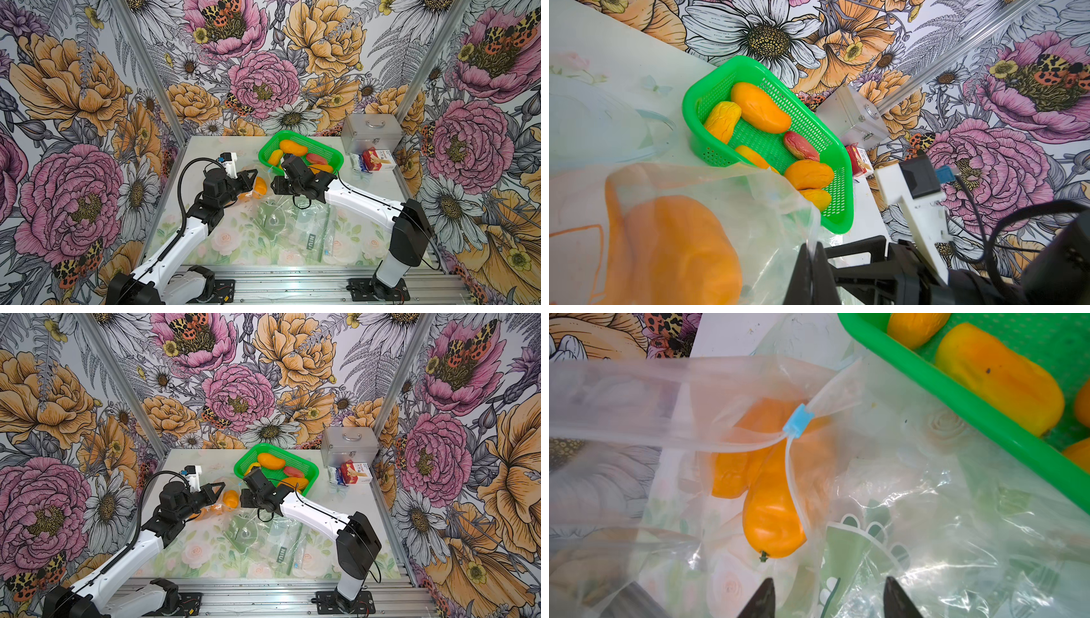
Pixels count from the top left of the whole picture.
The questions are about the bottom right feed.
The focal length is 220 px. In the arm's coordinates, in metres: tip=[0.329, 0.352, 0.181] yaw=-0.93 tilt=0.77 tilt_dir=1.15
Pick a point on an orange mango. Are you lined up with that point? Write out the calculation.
Orange mango: at (772, 515)
Spot straight below the gripper: (893, 539)
Error right in the image: about -0.075 m
Error up in the image: about 0.026 m
Image right, in the arm's axes = (cos(yaw), sin(yaw)) = (cos(-0.93), sin(-0.93)) = (0.598, -0.802)
Image up, in the arm's axes = (-sin(yaw), cos(yaw)) = (0.802, 0.598)
Move = error right * image right + error up * image up = -0.075 * (0.598, -0.802) + 0.026 * (0.802, 0.598) = (-0.024, 0.076) m
New position = tip + move = (0.329, 0.352) + (-0.024, 0.076) = (0.305, 0.428) m
Distance to move = sqrt((-0.024)^2 + 0.076^2) = 0.080 m
Lined up (within 0.02 m)? 0.080 >= 0.02, so no
